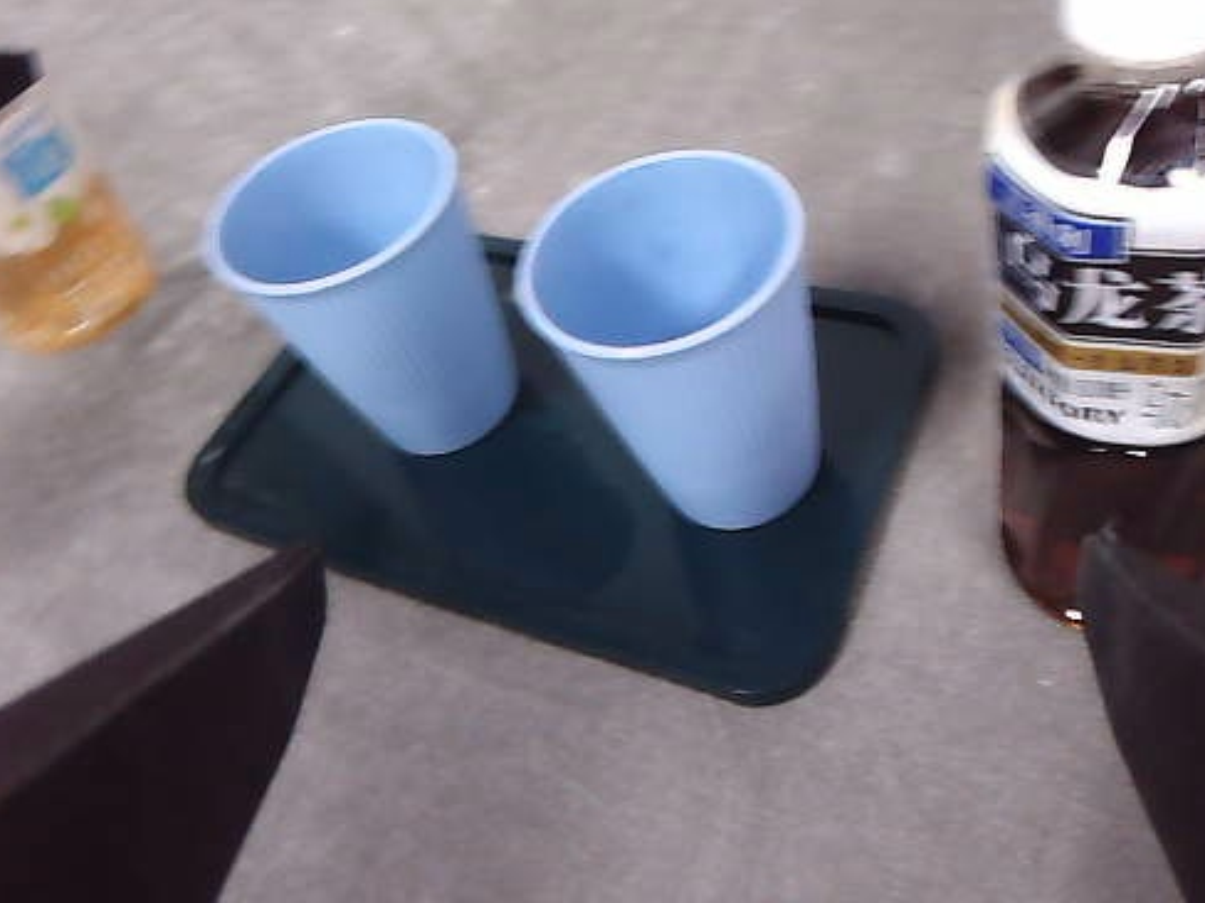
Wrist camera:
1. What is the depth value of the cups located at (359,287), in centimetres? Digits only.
34.2
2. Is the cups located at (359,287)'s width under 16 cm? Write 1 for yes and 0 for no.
1
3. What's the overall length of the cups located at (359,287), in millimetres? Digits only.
121
